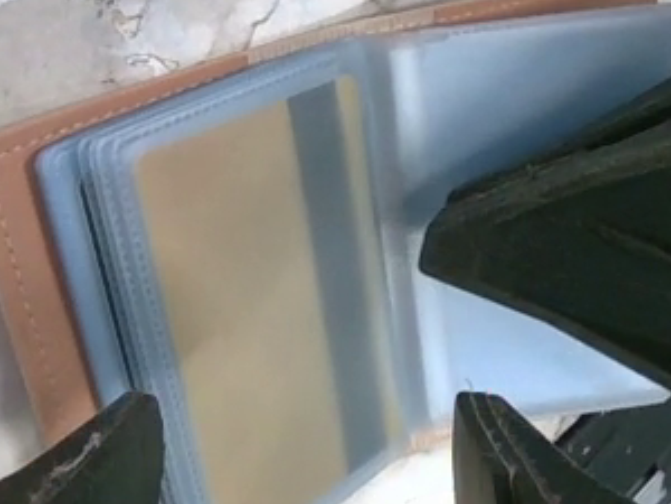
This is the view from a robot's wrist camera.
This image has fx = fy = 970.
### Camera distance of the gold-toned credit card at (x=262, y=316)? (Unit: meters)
about 0.187 m

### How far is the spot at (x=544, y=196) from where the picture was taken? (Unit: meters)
about 0.179 m

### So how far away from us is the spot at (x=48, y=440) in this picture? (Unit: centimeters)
about 17.2 cm

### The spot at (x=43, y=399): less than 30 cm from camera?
yes

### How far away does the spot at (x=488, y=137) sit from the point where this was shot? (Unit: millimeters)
about 208 mm

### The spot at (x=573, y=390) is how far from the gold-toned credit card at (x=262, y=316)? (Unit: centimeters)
about 9.0 cm

